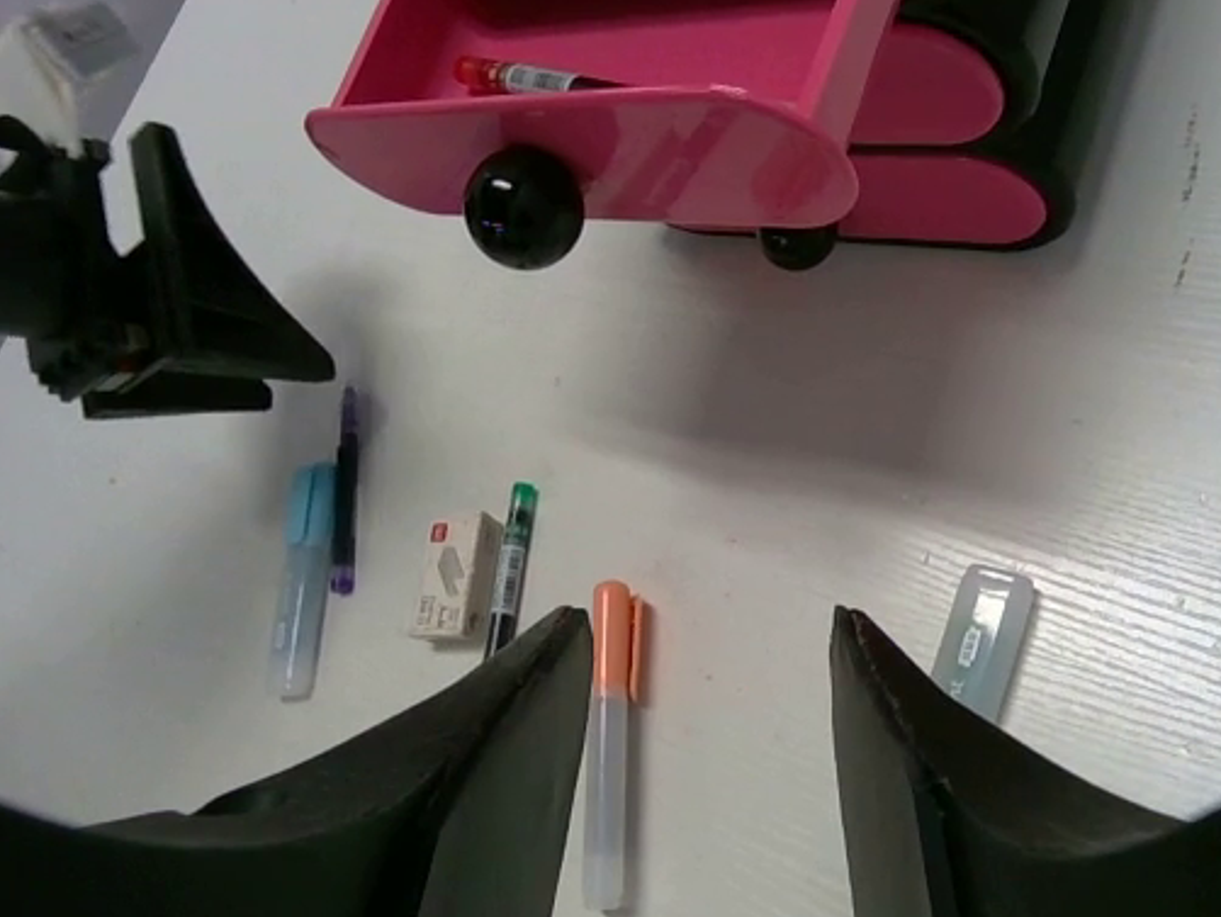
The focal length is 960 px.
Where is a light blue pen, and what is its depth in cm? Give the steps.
Position in the image: (307, 521)
Endpoints: (290, 700), (317, 465)
Size in pixels = √((317 - 290)² + (700 - 465)²) = 237 px
Physical size ≈ 11.8 cm
Depth = focal length × physical size / size in pixels = 960 × 11.8 / 237 = 47.8 cm
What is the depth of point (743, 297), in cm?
40.2
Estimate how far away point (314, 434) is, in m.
0.512
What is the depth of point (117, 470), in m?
0.600
